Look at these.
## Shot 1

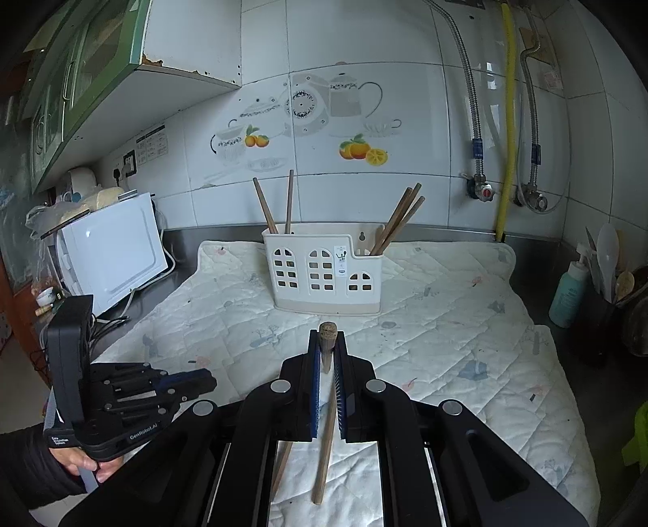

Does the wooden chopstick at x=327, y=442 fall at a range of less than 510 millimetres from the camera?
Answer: Yes.
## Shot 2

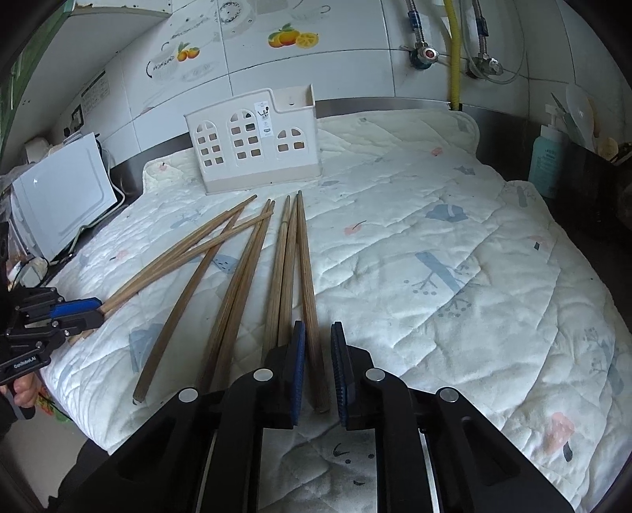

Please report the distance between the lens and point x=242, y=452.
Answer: 45 millimetres.
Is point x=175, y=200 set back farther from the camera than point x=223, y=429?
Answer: Yes.
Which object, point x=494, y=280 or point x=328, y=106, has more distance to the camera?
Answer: Point x=328, y=106.
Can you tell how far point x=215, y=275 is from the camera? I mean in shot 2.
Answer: 185 millimetres.
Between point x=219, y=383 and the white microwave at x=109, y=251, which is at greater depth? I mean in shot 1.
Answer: The white microwave at x=109, y=251.
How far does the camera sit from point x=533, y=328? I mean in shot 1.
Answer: 296 millimetres.
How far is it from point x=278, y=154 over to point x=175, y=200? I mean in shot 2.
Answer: 210 millimetres.
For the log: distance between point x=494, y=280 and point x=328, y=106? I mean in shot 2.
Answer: 420 millimetres.
